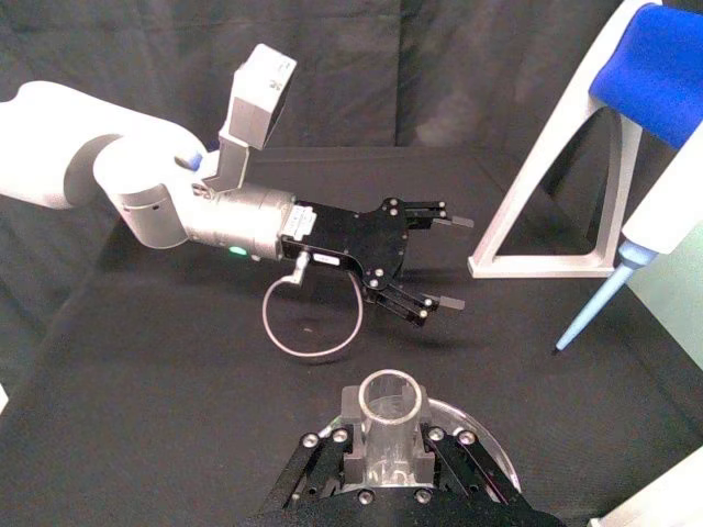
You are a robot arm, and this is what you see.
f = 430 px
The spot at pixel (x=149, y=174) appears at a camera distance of 324 millimetres.
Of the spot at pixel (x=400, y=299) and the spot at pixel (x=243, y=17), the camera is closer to the spot at pixel (x=400, y=299).
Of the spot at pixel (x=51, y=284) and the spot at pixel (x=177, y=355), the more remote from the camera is the spot at pixel (x=51, y=284).
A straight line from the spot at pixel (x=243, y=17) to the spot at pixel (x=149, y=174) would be 413 millimetres long.
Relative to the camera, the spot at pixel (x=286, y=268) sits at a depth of 488 millimetres.
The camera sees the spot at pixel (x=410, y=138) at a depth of 762 millimetres.
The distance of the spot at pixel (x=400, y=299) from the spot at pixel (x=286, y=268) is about 192 millimetres.
